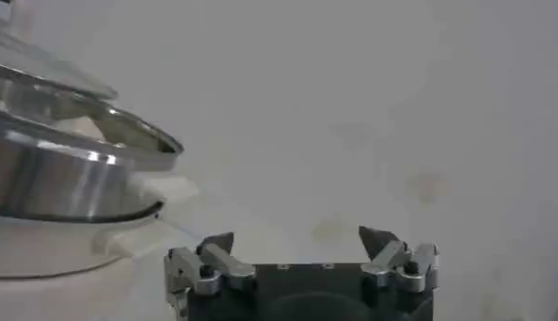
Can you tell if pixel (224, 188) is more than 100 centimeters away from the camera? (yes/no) No.
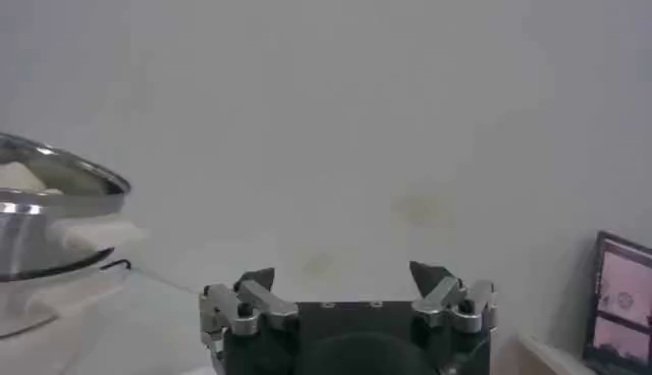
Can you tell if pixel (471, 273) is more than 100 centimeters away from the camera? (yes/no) No.
